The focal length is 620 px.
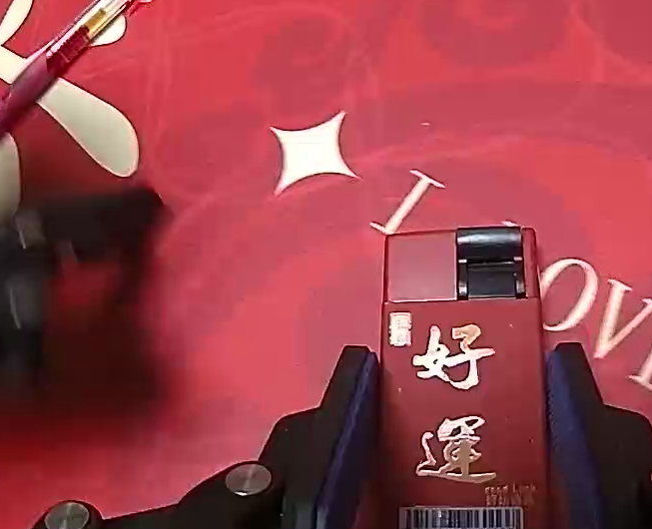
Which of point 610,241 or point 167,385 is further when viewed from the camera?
point 167,385

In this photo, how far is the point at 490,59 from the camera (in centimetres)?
15.8

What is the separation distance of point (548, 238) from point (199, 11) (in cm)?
14.3

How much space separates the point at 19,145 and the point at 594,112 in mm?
193

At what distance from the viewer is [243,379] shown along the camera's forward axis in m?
0.14

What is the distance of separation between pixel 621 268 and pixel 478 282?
0.112 feet

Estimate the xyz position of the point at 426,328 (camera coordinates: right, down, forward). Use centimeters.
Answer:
(2.1, 1.3, 12.6)

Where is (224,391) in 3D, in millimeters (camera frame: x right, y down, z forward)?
(-25, 31, 146)

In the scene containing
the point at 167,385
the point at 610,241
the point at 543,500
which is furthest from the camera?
the point at 167,385

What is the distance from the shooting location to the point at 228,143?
17.3cm

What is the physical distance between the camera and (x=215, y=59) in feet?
0.62

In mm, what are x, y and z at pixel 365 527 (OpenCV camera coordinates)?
(6, 55, 120)

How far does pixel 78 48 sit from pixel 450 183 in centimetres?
15.7

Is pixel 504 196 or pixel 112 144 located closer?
pixel 504 196

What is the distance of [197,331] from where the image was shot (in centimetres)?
15.4

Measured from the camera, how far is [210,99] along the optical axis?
0.18 metres

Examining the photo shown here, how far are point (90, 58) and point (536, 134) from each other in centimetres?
16.2

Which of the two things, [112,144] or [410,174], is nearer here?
[410,174]

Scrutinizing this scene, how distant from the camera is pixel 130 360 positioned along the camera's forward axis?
0.16 metres

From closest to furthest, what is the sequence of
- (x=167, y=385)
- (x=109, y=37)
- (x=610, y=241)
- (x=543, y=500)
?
(x=543, y=500) < (x=610, y=241) < (x=167, y=385) < (x=109, y=37)

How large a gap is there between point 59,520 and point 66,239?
75mm

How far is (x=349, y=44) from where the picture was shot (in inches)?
6.85

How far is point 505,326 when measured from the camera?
0.12 m
